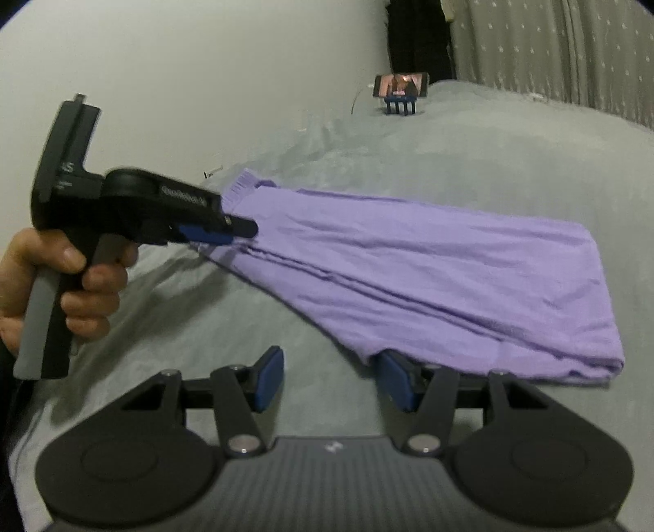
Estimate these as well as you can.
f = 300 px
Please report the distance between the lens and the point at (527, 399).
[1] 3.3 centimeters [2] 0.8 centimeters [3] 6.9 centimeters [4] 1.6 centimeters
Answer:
3
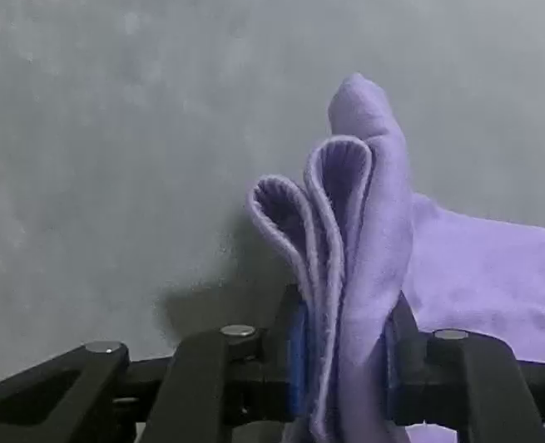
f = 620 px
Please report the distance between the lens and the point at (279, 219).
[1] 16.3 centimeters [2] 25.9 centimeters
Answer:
1
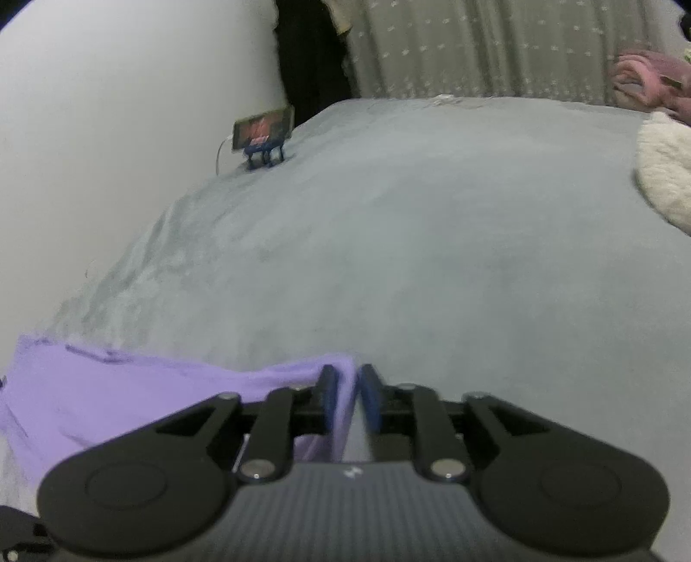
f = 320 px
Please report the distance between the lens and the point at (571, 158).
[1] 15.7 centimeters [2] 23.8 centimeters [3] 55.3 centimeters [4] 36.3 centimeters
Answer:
4
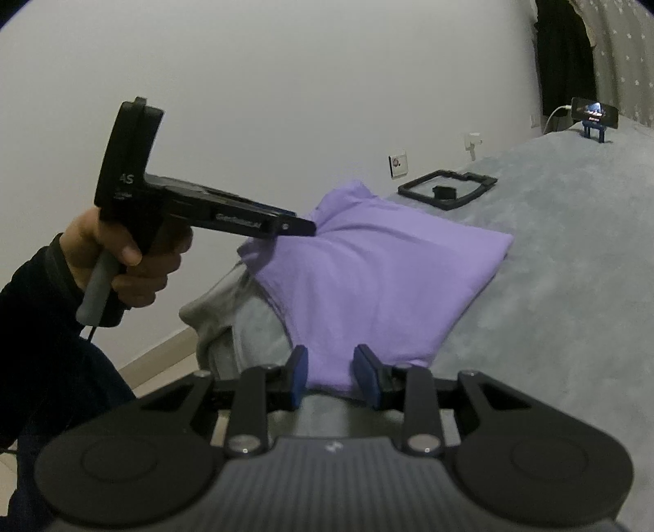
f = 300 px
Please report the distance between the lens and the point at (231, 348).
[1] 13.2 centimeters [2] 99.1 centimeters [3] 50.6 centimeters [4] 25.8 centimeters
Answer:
4
